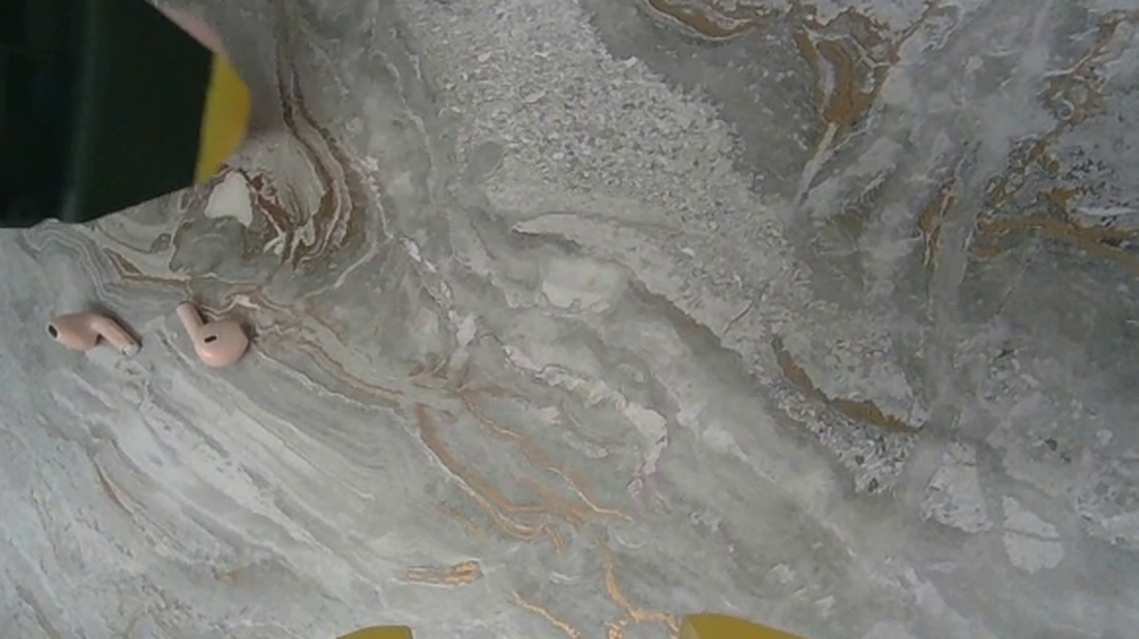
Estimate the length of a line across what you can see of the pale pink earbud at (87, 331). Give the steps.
Real span ≈ 2.9 cm
Opposite edges: (47, 329), (130, 335)
Span in pixels = √((130 − 47)² + (335 − 329)²) = 83 px
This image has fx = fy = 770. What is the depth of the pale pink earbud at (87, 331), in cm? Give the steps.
Distance = focal length × real span / span in pixels = 770 × 2.9 / 83 = 26.9 cm
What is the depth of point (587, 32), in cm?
22.1
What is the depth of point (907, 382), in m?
0.182
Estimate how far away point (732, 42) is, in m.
0.205
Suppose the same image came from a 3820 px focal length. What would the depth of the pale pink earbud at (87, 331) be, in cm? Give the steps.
Distance = focal length × real span / span in pixels = 3820 × 2.9 / 83 = 133.5 cm
